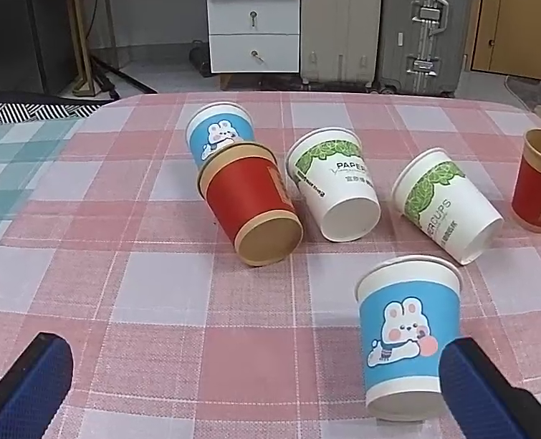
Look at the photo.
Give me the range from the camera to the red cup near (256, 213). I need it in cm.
32.8
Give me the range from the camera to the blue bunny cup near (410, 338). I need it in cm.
23.0
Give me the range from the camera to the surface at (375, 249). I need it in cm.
37.3
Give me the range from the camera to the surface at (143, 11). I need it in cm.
194.0
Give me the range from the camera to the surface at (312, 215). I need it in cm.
37.4
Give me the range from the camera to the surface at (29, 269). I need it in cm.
34.9
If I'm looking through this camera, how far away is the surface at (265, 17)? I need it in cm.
155.2
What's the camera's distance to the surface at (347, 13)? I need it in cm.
152.5
